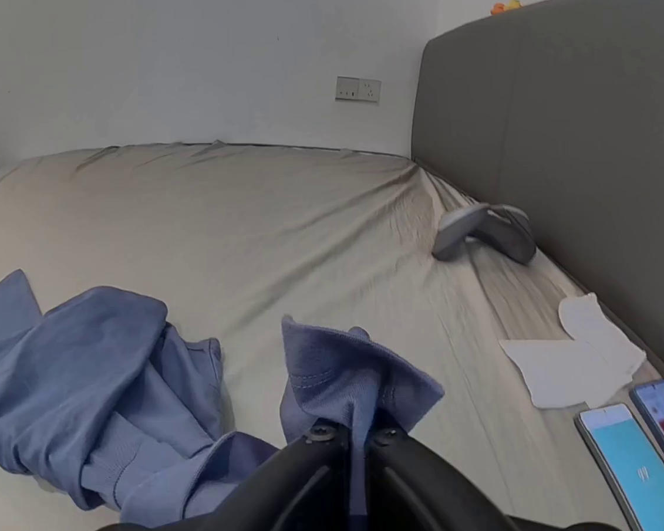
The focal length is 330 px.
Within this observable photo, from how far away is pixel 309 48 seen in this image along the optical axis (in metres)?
1.123

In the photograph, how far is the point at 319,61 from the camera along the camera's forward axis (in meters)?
1.151

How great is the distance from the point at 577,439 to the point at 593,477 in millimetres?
39

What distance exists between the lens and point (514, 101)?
563 millimetres

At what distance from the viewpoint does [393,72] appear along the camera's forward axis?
3.877ft

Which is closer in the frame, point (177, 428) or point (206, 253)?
point (177, 428)

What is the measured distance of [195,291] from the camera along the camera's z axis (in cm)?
37.2

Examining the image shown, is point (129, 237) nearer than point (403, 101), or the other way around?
point (129, 237)

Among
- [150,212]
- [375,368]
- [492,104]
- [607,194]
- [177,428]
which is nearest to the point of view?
[375,368]

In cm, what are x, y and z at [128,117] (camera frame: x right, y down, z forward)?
(-87.9, -63.0, 117.2)

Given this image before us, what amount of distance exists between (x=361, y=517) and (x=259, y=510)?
0.130ft

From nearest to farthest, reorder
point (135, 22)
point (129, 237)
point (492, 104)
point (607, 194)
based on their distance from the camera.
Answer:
1. point (607, 194)
2. point (129, 237)
3. point (492, 104)
4. point (135, 22)

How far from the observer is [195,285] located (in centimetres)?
38.4

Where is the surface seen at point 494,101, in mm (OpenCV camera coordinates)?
(362, -378, 641)

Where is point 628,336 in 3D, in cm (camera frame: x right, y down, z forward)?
(37.4, 8.9, 30.3)

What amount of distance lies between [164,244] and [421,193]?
0.592 metres

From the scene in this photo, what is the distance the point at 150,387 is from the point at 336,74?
50.68 inches

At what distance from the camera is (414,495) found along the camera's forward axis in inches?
2.43

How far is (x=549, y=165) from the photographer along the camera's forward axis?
1.563 feet

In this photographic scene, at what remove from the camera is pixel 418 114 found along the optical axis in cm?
116.8

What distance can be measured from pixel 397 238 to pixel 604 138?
0.366 m

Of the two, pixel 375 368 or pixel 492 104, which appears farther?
pixel 492 104

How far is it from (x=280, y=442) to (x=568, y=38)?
2.255 ft
